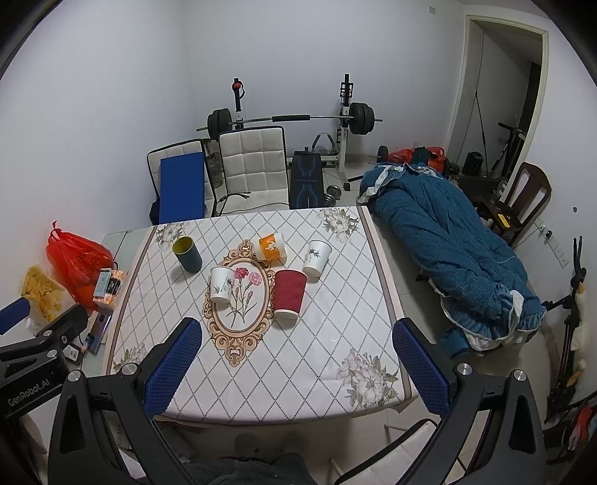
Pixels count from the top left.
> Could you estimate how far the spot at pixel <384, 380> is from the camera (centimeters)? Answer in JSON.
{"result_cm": 47.0}
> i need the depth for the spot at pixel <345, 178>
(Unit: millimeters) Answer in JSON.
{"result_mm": 2275}
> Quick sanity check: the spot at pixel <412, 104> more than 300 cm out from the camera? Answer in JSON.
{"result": false}
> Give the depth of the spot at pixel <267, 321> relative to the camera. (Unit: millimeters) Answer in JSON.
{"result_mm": 588}
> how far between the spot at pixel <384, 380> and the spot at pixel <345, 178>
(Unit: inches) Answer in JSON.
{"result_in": 83.9}
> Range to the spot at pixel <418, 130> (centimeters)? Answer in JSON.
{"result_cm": 221.2}
